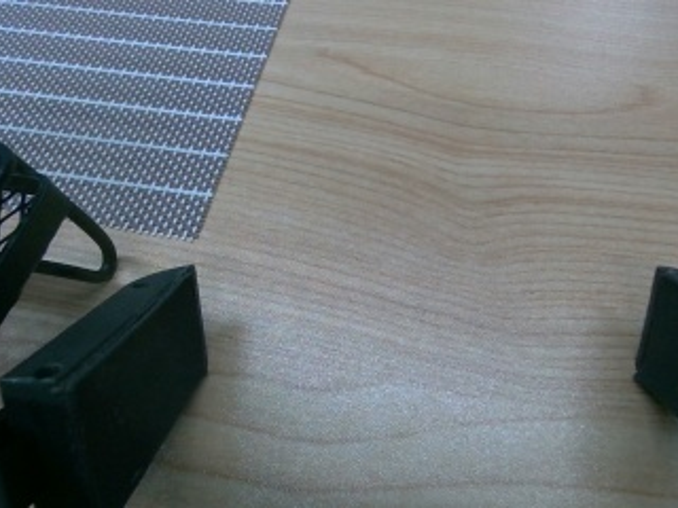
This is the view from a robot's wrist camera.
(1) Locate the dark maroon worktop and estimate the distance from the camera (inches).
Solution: Dark maroon worktop not visible.
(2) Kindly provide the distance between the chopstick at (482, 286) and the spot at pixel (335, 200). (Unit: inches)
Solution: Not visible.
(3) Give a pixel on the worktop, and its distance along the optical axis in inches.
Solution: (526, 159), 4.6 in
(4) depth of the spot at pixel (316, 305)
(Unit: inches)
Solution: 4.1 in.
